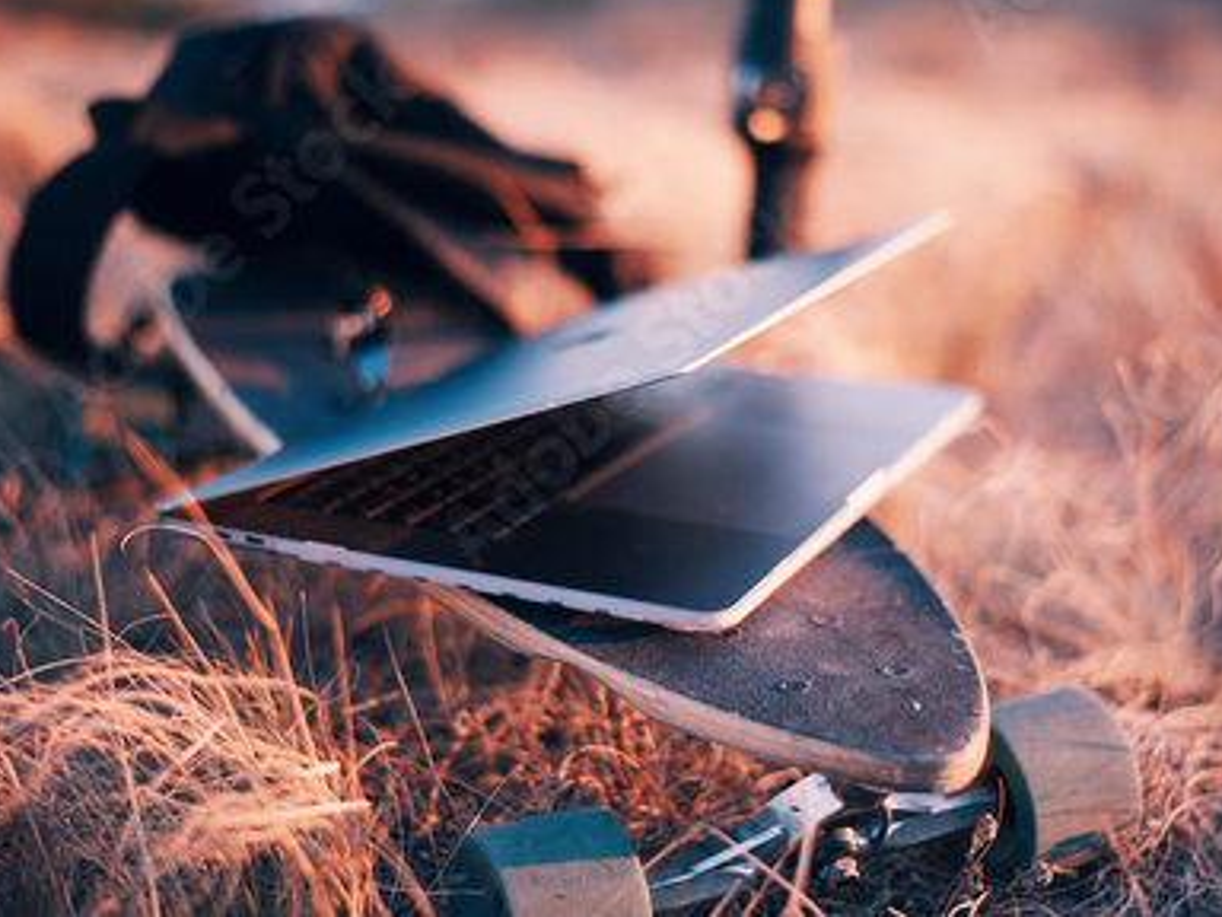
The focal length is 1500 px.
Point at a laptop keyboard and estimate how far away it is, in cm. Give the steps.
Location: (482, 472)
Edge pixels: (268, 501), (669, 431)
Size in pixels = √((669 - 268)² + (501 - 431)²) = 407 px
Real size ≈ 16.1 cm
Distance from the camera = focal length × real size / size in pixels = 1500 × 16.1 / 407 = 59.3 cm
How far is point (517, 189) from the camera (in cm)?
80.8
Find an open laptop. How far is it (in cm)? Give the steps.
Location: (609, 460)
Edge pixels: (170, 517), (972, 396)
Size in pixels = √((972 - 170)² + (517 - 396)²) = 811 px
Real size ≈ 31.3 cm
Distance from the camera = focal length × real size / size in pixels = 1500 × 31.3 / 811 = 57.9 cm
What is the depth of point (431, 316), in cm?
77.6
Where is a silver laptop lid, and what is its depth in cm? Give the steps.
Location: (590, 355)
Edge pixels: (163, 507), (946, 221)
Size in pixels = √((946 - 163)² + (507 - 221)²) = 834 px
Real size ≈ 32.8 cm
Distance from the camera = focal length × real size / size in pixels = 1500 × 32.8 / 834 = 59.0 cm
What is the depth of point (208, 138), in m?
0.69
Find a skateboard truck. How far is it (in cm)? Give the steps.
Location: (1004, 816)
Edge pixels: (450, 899), (1137, 772)
Size in pixels = √((1137 - 450)² + (899 - 772)²) = 699 px
Real size ≈ 25.8 cm
Distance from the camera = focal length × real size / size in pixels = 1500 × 25.8 / 699 = 55.4 cm
